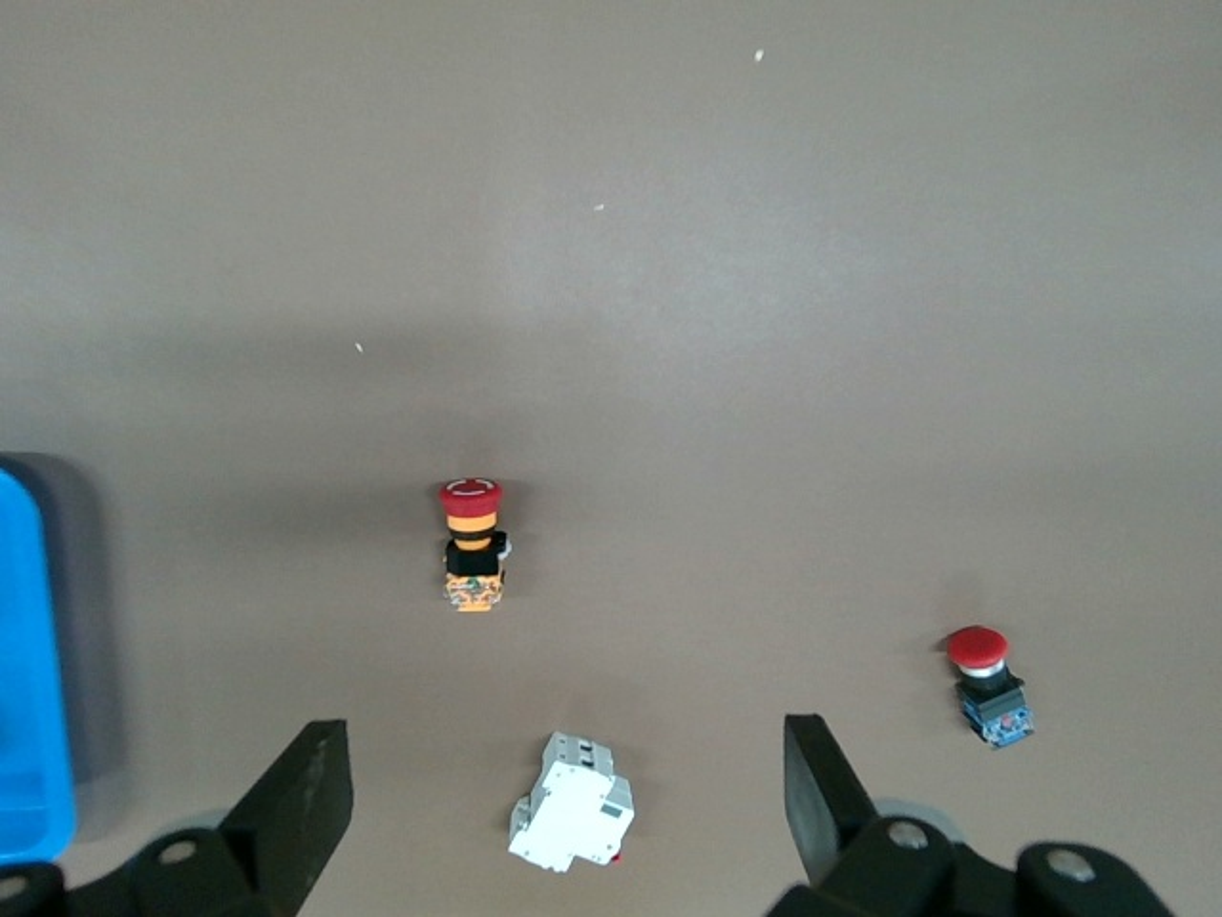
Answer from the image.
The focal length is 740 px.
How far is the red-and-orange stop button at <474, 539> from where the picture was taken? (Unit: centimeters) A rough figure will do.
around 45 cm

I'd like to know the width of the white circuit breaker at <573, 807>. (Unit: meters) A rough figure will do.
around 0.07 m

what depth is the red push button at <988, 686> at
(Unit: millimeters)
around 500 mm

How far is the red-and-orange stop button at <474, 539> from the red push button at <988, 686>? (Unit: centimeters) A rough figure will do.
around 36 cm

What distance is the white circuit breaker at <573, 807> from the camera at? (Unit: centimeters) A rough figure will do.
around 48 cm

